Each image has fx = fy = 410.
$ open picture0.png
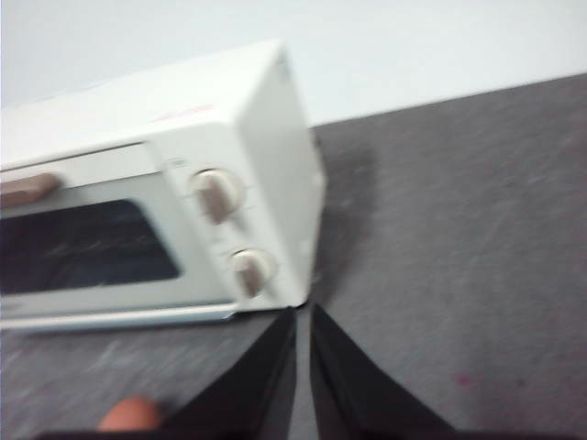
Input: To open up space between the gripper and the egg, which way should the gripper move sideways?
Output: right
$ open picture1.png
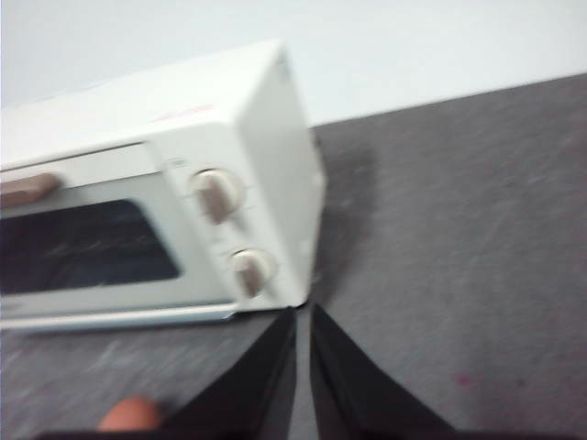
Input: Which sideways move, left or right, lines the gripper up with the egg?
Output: left
